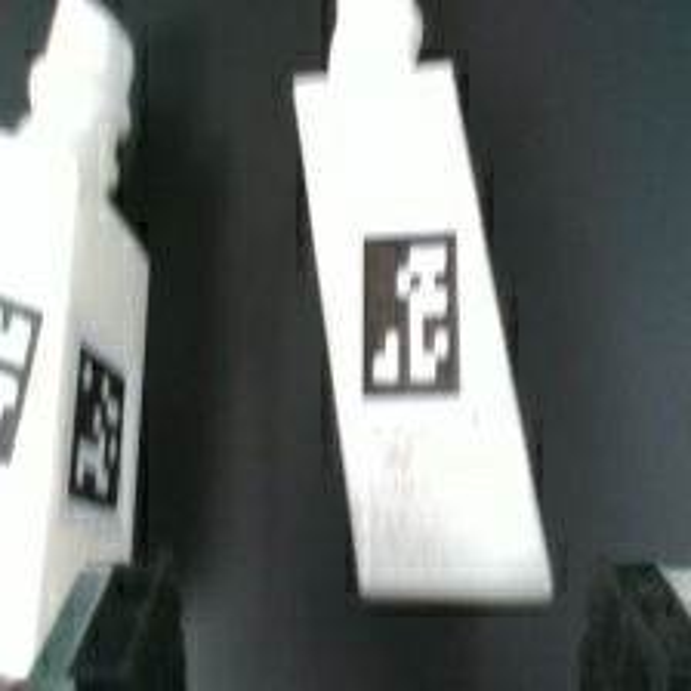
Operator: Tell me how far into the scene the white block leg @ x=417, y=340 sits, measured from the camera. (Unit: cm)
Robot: The camera is 9.8 centimetres from the white block leg @ x=417, y=340.
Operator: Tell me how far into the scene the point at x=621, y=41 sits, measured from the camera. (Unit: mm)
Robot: I'd say 143 millimetres.
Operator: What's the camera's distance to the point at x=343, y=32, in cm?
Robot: Approximately 12.4 centimetres.
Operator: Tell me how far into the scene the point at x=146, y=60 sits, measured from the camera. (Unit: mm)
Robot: 159 millimetres, roughly.
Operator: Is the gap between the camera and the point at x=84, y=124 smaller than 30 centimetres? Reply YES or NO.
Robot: YES
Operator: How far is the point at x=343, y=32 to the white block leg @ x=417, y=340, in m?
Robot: About 0.053 metres apart.
